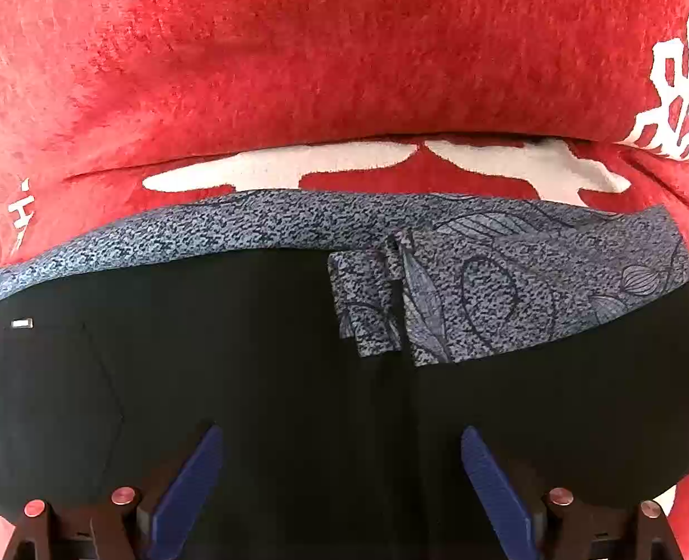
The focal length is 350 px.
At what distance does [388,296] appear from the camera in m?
0.14

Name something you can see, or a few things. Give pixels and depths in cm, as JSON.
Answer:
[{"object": "black pants", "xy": [250, 397], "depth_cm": 13.1}, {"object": "grey-blue patterned waistband", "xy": [283, 224], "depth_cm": 15.3}]

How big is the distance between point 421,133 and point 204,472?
22.7 centimetres

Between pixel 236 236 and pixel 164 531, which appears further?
pixel 236 236

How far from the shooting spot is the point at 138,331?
0.14 meters

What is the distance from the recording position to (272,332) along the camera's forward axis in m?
0.14

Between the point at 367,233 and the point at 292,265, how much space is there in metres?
0.04

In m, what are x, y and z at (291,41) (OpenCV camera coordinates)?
(-0.028, -0.135, 0.159)

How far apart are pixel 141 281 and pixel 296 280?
3.18 inches

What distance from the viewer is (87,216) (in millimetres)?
209

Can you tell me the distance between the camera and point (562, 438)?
121 mm

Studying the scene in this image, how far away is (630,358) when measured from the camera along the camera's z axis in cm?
13.8

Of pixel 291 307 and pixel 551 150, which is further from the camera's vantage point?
pixel 551 150

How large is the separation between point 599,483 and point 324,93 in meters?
0.26

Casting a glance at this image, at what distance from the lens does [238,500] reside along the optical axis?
0.11 m

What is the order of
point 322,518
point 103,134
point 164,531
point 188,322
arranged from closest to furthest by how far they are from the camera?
point 164,531
point 322,518
point 188,322
point 103,134

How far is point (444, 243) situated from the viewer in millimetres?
151

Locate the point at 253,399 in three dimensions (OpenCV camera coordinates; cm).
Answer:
(-3.7, 4.7, 13.1)
